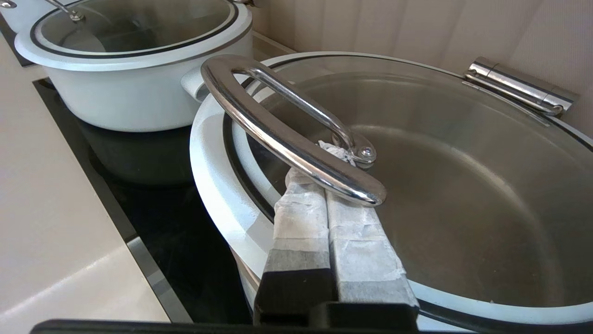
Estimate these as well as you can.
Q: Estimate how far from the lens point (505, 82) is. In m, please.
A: 0.318m
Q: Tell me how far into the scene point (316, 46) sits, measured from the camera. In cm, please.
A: 55.8cm
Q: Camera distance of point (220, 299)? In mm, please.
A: 267mm
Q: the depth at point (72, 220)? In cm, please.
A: 33.0cm
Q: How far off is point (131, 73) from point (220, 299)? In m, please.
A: 0.294m
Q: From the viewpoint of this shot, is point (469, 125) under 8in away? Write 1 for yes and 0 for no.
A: 0
